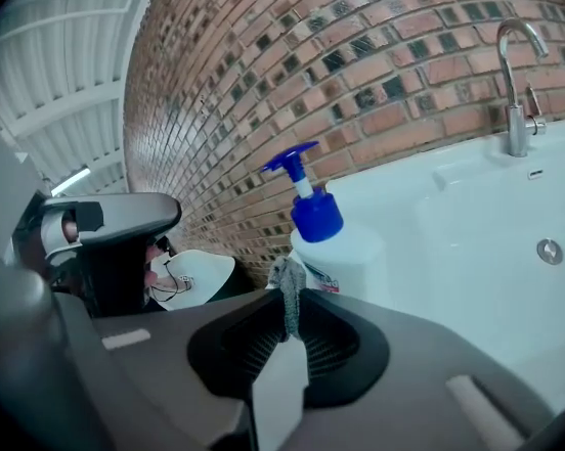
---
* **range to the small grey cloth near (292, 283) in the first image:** 10.7 cm
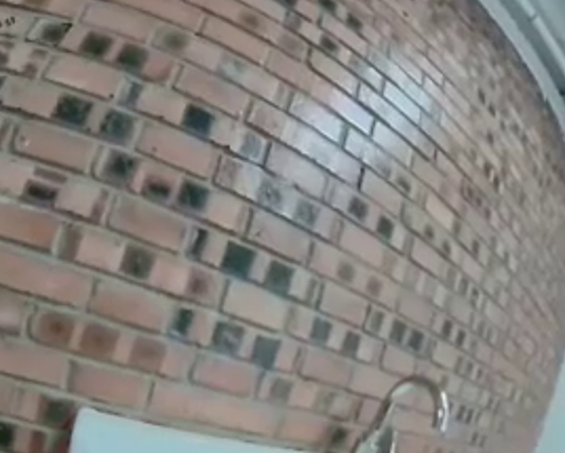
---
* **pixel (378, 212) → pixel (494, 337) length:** 59.1 cm
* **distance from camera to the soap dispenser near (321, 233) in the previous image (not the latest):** 8.5 cm
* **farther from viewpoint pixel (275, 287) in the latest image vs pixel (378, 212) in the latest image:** Pixel (378, 212) in the latest image
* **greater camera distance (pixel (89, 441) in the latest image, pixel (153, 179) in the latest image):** Pixel (153, 179) in the latest image
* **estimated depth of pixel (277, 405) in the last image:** 48.1 cm
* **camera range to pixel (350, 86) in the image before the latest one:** 25.9 cm
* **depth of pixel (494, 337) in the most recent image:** 86.0 cm
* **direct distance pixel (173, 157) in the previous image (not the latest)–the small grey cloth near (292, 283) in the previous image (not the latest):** 111.5 cm
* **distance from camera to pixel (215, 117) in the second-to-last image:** 50.8 cm
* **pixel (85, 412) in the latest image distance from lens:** 32.2 cm
